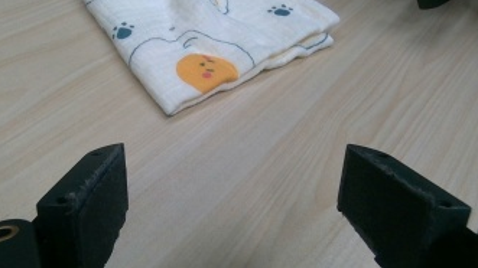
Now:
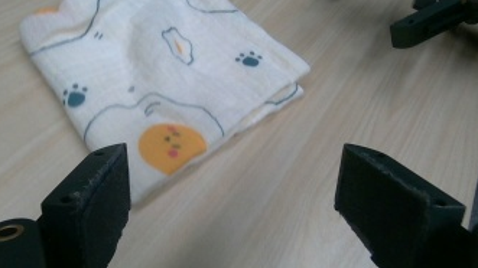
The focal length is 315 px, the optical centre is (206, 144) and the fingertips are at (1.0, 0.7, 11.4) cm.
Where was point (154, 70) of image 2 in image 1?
[192, 13]
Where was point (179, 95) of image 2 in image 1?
[215, 32]
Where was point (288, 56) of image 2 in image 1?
[318, 8]
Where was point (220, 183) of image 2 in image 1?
[249, 107]
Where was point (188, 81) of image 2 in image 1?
[223, 24]
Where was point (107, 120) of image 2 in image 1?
[150, 47]
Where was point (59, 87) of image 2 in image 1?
[110, 25]
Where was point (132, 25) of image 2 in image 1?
out of view
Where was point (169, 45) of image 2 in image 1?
out of view
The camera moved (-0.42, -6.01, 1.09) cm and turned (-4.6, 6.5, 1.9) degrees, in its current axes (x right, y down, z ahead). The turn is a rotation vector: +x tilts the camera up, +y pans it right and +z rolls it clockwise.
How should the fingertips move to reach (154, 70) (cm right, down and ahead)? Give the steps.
Match in image 1: (192, 13)
Lens distortion: small
Without the rotation = (192, 13) rotated by (4.6, -6.5, -1.9) degrees = (150, -19)
Parallax in y = -19 − 70 = -89 px
Pixels from centre = -19 − 144 = -163 px
Depth = (focal length × move down − pixels from centre × move ahead) ÷ parallax = (315 × (-6.01) − (-163) × 1.09) ÷ (-89) = (-1893.15 − (-177.67)) ÷ (-89) = -1715.48 ÷ (-89) = 19.3 cm
Right of the camera = (x − centre x) × depth ÷ focal length = (154 − 206) × 19.3 ÷ 315 = -3.2 cm
Down from the camera = (y − centre y) × depth ÷ focal length = (70 − 144) × 19.3 ÷ 315 = -4.5 cm
From the fingertips = (right, down, depth) − fingertips = (-3.2, -4.5, 19.3) − (1.0, 0.7, 11.4) = (-4.2, -5.2, 7.9) cm
Between the fingers? no
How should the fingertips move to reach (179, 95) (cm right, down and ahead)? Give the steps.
Match in image 1: (215, 32)
Lens distortion: small
Without the rotation = (215, 32) rotated by (4.6, -6.5, -1.9) degrees = (175, 2)
Parallax in y = 2 − 95 = -93 px
Pixels from centre = 2 − 144 = -142 px
Depth = (focal length × move down − pixels from centre × move ahead) ÷ parallax = (315 × (-6.01) − (-142) × 1.09) ÷ (-93) = (-1893.15 − (-154.78)) ÷ (-93) = -1738.37 ÷ (-93) = 18.7 cm
Right of the camera = (x − centre x) × depth ÷ focal length = (179 − 206) × 18.7 ÷ 315 = -1.6 cm
Down from the camera = (y − centre y) × depth ÷ focal length = (95 − 144) × 18.7 ÷ 315 = -2.9 cm
From the fingertips = (right, down, depth) − fingertips = (-1.6, -2.9, 18.7) − (1.0, 0.7, 11.4) = (-2.6, -3.6, 7.3) cm
Between the fingers? no
